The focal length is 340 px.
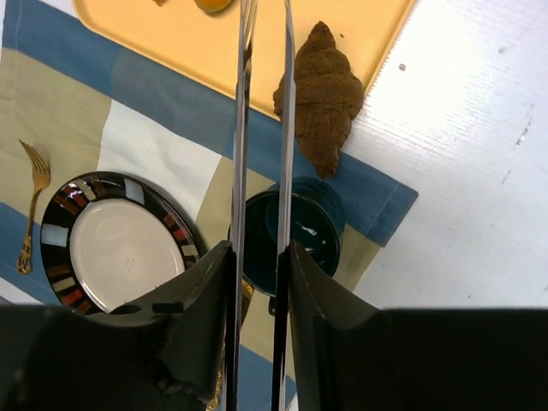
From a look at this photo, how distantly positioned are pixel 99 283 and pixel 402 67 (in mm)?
414

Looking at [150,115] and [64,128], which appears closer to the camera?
[150,115]

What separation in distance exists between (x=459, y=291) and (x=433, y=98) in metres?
0.178

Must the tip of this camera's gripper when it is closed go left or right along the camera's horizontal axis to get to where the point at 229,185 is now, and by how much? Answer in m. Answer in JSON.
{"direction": "left", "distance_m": 0.040}

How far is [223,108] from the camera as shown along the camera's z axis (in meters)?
0.321

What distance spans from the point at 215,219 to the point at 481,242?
0.255 m

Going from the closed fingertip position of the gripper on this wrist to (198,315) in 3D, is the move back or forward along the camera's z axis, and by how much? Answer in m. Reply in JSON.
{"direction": "back", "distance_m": 0.064}

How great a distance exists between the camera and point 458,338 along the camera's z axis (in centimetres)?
3.3

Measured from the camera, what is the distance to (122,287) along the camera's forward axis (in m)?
0.410

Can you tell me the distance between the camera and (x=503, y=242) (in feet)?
0.959

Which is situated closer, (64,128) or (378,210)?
(378,210)

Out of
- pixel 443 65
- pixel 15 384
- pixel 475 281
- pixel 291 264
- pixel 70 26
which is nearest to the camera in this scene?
pixel 15 384

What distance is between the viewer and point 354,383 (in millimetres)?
48

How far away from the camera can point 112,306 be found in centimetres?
42.1

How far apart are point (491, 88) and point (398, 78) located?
7.2 centimetres

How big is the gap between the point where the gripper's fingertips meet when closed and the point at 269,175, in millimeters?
187

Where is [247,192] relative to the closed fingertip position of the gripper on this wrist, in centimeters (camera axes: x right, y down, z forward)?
(-2.0, -3.5, 18.9)

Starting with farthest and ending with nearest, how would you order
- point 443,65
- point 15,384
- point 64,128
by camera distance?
point 64,128 → point 443,65 → point 15,384

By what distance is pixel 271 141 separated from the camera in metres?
0.318

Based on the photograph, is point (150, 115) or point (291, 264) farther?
point (150, 115)

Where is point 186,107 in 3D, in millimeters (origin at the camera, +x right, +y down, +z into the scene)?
(-87, -102, 332)

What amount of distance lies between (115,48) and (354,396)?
38.6 cm

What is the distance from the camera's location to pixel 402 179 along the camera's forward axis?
0.301 metres

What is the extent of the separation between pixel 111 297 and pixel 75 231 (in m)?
0.093

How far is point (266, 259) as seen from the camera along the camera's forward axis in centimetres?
30.6

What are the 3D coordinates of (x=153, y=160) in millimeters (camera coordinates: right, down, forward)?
(-129, -54, 359)

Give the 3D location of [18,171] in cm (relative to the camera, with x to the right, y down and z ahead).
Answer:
(-32.2, -4.9, 41.7)
